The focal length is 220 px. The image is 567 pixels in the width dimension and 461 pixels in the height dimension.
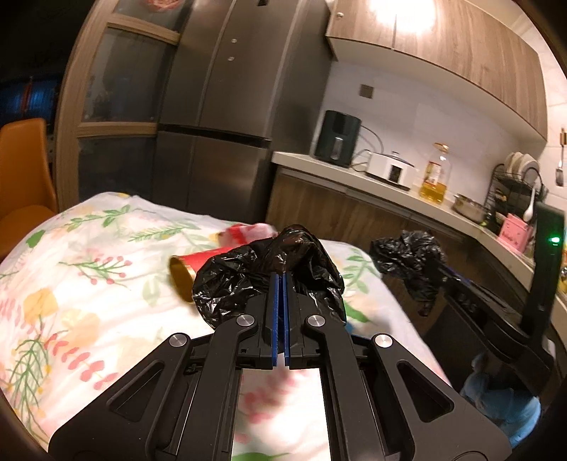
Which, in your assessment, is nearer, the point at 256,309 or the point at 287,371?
the point at 256,309

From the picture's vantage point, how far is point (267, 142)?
81.7cm

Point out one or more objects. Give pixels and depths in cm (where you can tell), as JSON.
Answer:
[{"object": "crumpled black plastic bag", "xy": [248, 280], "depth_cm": 12.9}, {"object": "floral tablecloth", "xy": [71, 284]}]

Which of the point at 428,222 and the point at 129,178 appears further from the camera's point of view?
the point at 129,178

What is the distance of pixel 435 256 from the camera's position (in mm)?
184

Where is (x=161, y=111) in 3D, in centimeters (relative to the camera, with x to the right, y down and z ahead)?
(-66.3, -63.7, 94.0)

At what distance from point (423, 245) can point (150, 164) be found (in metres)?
1.382

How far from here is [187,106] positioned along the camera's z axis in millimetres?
862

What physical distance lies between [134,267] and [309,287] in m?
0.262

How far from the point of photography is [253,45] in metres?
0.660

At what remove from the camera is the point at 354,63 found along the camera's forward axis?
1.072 meters

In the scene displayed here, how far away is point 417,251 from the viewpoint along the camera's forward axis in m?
0.195

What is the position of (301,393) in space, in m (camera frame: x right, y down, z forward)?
(0.020, 0.164, 0.164)

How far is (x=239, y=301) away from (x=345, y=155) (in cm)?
111.7

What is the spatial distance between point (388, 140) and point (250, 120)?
0.894m

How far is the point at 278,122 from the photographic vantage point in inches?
32.52

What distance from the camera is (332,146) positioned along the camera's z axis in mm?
1056

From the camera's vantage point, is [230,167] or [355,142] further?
[355,142]
